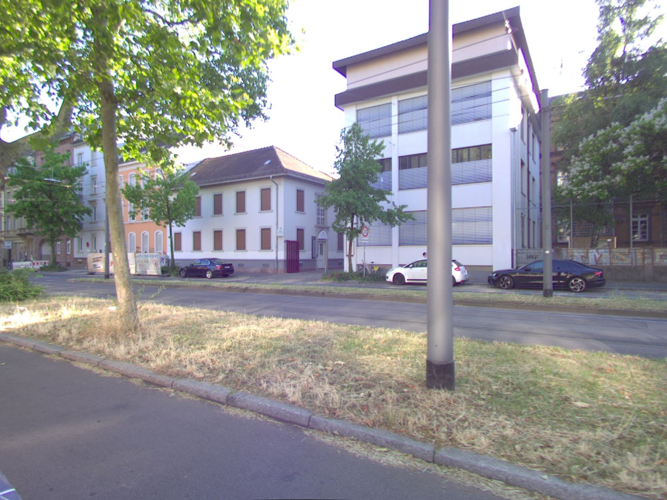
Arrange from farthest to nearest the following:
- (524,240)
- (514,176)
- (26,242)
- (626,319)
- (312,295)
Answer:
(26,242) → (524,240) → (514,176) → (312,295) → (626,319)

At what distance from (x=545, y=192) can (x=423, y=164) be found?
15.6 m

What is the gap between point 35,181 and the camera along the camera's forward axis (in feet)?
136

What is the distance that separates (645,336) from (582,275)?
38.2 feet

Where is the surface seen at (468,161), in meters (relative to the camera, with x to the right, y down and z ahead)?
(8.33, -5.39, 26.53)

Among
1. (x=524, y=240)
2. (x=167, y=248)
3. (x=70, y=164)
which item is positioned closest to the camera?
(x=524, y=240)

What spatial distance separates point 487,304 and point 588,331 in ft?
13.0

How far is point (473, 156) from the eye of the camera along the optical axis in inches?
1048

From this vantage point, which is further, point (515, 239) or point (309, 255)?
point (309, 255)

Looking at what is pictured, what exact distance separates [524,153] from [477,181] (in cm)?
750

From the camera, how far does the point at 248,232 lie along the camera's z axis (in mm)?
35328

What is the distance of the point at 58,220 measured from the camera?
147 ft

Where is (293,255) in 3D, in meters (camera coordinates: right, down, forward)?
(-3.35, 0.43, 34.43)

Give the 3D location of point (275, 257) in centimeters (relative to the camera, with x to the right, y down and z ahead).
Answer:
(-478, 62, 3382)

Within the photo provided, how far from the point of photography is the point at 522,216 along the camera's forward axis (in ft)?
94.1

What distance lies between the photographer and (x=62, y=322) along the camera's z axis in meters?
7.50

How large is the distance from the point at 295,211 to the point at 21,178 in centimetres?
3063

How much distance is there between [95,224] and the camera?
47.3m

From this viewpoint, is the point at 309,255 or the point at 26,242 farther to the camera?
the point at 26,242

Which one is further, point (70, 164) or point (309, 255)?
point (70, 164)

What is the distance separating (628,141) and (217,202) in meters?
29.5

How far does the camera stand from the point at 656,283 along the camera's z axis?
69.2ft

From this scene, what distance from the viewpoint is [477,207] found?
2620 cm
